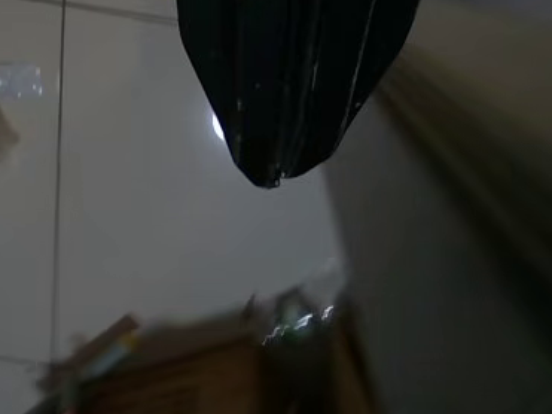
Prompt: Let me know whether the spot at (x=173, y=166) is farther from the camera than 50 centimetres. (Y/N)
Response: Y

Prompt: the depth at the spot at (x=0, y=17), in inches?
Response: 29.1 inches

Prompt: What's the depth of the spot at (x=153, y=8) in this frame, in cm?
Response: 76.1 centimetres

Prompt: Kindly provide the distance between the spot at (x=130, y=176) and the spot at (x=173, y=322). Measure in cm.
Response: 23.2 centimetres

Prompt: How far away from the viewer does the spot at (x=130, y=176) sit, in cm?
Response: 81.8 centimetres

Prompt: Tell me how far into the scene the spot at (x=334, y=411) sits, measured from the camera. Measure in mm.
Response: 822 millimetres

